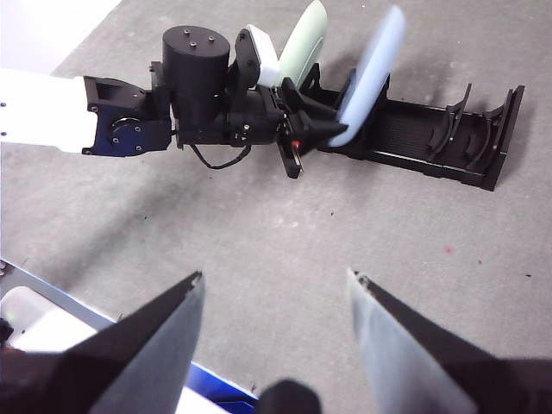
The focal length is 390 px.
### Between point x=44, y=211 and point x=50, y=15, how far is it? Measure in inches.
19.8

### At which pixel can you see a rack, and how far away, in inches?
x=431, y=138, 22.5 inches

